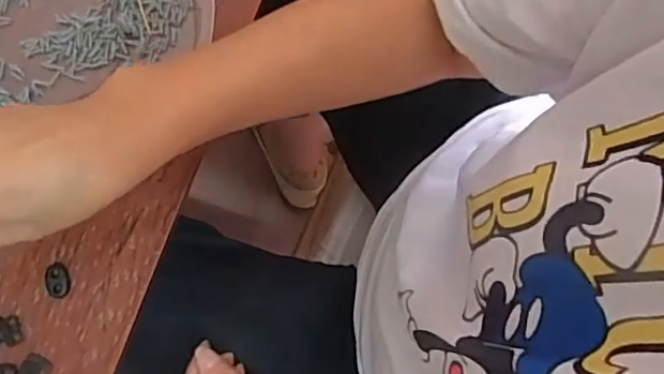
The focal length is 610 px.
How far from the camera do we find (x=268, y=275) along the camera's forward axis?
499 mm

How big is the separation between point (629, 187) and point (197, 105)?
0.646 ft

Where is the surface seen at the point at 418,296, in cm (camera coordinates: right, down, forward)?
(4.6, 6.0, 34.8)

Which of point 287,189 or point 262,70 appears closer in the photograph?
point 262,70

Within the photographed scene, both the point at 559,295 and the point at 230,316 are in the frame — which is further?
the point at 230,316

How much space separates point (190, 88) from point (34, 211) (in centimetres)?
9.9

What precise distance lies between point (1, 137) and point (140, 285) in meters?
0.155

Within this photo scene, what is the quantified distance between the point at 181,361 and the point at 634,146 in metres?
0.341

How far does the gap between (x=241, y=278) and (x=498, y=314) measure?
0.245 m

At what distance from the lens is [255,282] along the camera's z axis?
0.487 metres

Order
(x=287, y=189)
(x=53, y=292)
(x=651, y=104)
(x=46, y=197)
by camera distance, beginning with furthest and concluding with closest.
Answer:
(x=287, y=189) → (x=53, y=292) → (x=46, y=197) → (x=651, y=104)

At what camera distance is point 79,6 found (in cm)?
41.8

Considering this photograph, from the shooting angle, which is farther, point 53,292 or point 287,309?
point 287,309

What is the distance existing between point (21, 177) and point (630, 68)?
0.266 metres

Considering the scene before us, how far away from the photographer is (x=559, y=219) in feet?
0.856

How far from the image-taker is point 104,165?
29.3 centimetres

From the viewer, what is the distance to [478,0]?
1.059ft

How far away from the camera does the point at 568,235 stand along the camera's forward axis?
25.4cm

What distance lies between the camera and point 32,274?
390 millimetres

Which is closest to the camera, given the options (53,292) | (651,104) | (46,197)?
(651,104)

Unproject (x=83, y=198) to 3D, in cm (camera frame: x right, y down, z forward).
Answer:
(-12.4, 0.6, 29.3)

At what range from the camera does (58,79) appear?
40.9 centimetres

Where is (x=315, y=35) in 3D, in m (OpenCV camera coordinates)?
(-0.010, -0.084, 0.338)
